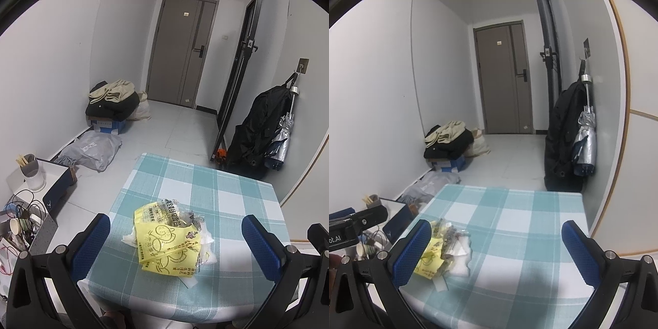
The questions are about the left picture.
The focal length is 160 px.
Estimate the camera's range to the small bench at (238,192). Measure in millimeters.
394

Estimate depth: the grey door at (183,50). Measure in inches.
76

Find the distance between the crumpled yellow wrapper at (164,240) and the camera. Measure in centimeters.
22

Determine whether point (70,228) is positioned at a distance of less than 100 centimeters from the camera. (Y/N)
Y

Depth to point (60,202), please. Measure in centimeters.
74

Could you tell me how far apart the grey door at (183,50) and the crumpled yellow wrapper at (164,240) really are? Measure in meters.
2.54

